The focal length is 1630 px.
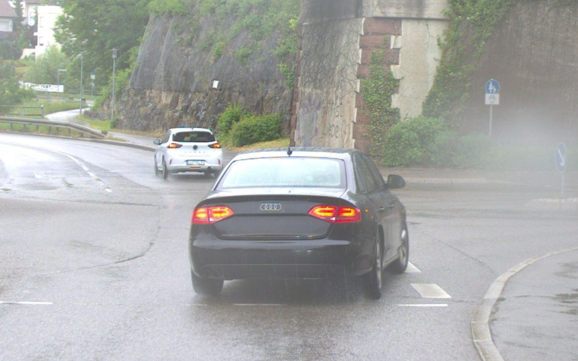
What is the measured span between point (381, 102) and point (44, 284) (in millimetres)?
31955

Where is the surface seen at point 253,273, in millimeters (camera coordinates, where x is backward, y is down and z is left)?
(-14036, 795, 308)

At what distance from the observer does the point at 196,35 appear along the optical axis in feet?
258

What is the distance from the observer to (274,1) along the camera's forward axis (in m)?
68.8

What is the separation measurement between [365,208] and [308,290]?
88 centimetres

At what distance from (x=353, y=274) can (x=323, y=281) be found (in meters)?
0.30

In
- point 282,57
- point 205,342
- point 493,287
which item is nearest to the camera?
point 205,342

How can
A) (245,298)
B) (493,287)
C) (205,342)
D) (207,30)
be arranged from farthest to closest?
(207,30) → (493,287) → (245,298) → (205,342)

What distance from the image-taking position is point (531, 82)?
153ft

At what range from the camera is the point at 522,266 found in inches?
747

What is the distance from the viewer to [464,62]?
157ft

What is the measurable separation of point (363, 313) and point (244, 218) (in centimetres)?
132

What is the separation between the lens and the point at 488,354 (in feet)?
38.1

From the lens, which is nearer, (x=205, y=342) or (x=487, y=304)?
(x=205, y=342)

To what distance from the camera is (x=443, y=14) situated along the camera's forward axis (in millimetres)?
48096

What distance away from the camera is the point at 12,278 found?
16794 millimetres

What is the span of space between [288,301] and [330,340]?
0.58 m

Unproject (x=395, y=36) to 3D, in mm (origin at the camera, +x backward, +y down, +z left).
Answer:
(-47934, -4208, -3121)

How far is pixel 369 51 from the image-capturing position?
160ft

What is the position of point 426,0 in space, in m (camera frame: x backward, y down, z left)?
(-47.92, -5.27, -4.04)

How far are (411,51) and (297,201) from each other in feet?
112

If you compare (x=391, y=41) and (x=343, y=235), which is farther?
(x=391, y=41)

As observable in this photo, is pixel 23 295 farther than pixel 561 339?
Yes
